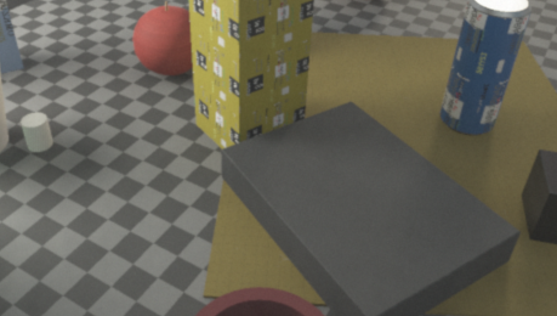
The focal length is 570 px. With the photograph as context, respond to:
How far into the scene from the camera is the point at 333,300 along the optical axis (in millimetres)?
400

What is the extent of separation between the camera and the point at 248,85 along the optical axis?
470 mm

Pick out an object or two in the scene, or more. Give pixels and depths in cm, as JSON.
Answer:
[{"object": "can", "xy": [484, 60], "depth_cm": 51.0}]

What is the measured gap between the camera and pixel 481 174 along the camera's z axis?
525 millimetres

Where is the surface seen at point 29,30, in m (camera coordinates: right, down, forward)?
(-0.320, -0.163, 0.706)

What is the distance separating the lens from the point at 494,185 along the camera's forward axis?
51.4cm

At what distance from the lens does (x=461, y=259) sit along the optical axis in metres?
0.405

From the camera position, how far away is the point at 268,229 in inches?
17.88

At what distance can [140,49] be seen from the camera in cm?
59.8

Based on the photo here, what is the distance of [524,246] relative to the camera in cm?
46.2

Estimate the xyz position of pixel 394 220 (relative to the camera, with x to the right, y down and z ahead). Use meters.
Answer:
(0.086, 0.046, 0.430)

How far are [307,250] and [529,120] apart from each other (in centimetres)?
31.6
